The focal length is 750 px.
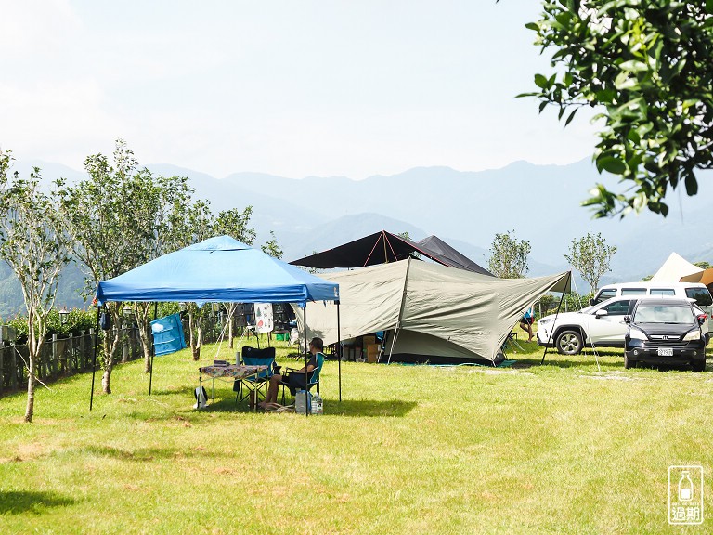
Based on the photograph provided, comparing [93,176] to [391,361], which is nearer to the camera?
[93,176]

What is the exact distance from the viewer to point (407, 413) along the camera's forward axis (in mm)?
11055

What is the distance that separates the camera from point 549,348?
885 inches

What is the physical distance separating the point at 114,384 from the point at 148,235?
2.98 m

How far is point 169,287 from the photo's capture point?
35.6 feet

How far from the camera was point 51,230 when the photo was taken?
11.0m

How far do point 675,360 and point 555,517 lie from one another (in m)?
11.5

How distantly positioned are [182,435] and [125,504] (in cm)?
311

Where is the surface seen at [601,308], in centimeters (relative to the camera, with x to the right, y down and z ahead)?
(664, 112, 2041)

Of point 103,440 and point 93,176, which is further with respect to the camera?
point 93,176

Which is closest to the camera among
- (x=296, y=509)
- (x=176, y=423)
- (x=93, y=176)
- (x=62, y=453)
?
(x=296, y=509)

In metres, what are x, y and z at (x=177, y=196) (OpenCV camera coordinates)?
(-4.61, -1.83, 19.42)

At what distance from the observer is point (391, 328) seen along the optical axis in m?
18.5

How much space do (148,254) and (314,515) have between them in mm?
11046

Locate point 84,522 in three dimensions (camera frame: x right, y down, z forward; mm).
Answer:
(-2143, 2005, 5918)

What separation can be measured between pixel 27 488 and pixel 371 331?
40.2 ft

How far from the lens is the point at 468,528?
5.83 m

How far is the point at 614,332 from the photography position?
20000 mm

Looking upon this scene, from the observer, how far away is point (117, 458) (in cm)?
807

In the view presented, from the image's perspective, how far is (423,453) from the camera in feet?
27.7

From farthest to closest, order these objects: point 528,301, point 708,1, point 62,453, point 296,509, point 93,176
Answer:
point 528,301 → point 93,176 → point 62,453 → point 296,509 → point 708,1

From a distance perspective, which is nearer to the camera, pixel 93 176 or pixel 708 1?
pixel 708 1

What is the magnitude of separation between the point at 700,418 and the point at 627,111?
8825 mm
